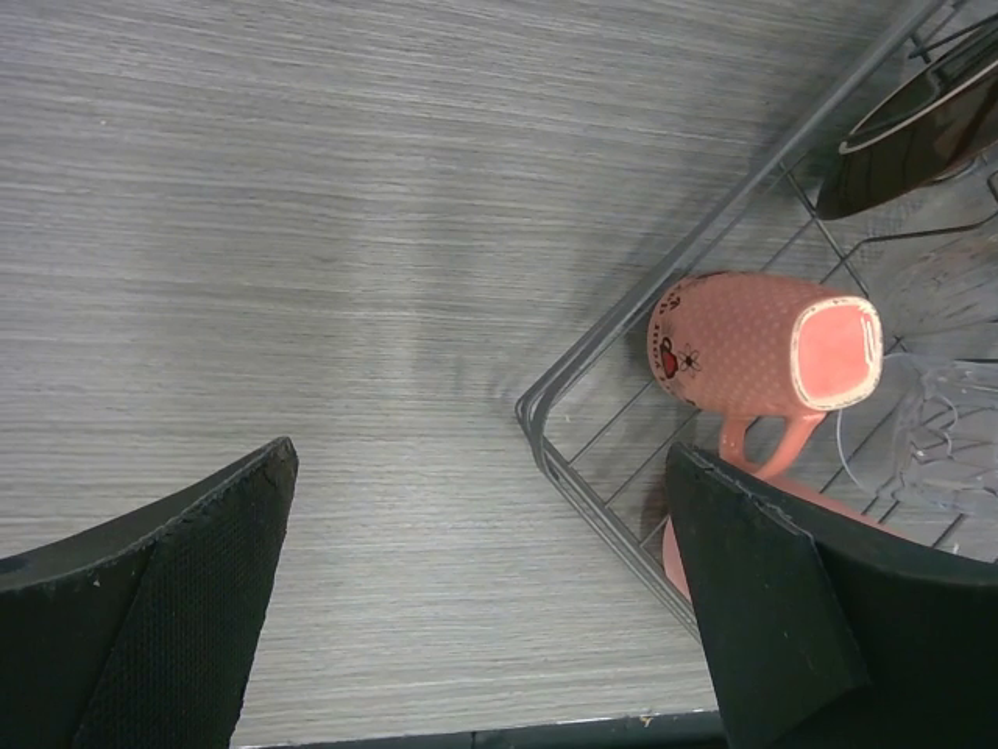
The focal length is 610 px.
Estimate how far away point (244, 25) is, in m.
0.276
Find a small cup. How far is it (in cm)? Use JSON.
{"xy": [749, 347], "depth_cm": 24.6}
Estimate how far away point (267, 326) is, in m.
0.290
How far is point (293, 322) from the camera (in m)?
0.292
